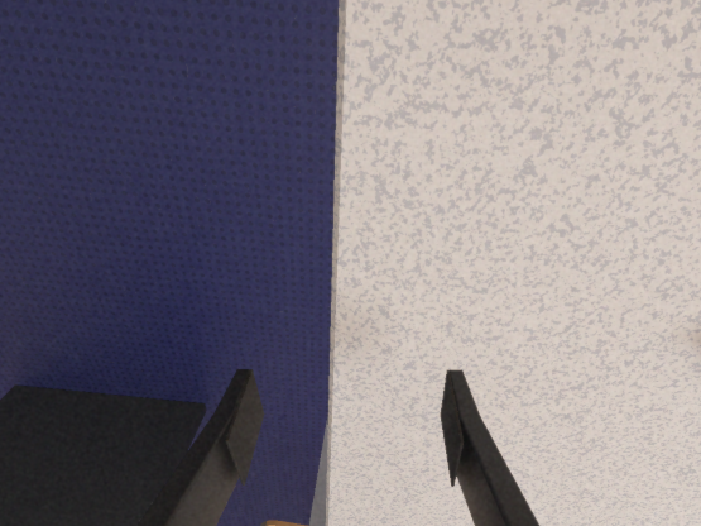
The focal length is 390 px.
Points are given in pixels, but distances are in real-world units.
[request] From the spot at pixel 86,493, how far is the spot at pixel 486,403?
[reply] 136.0 cm
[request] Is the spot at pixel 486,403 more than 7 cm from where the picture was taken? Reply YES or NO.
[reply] YES
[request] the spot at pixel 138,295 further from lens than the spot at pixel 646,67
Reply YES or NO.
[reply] YES
